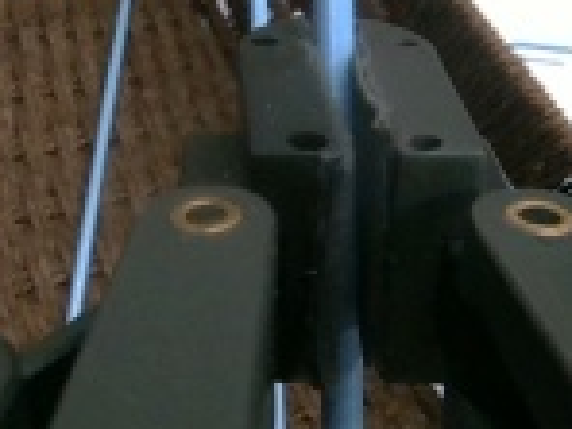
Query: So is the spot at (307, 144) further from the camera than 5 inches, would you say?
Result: No.
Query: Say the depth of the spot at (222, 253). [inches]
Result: 2.9 inches.
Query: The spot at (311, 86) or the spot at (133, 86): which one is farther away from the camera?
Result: The spot at (133, 86).
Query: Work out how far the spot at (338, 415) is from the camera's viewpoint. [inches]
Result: 3.9 inches.
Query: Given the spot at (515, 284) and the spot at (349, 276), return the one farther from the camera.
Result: The spot at (349, 276).
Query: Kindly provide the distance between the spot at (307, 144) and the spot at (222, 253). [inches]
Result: 0.9 inches.
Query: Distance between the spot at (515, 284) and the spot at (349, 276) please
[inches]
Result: 1.1 inches.
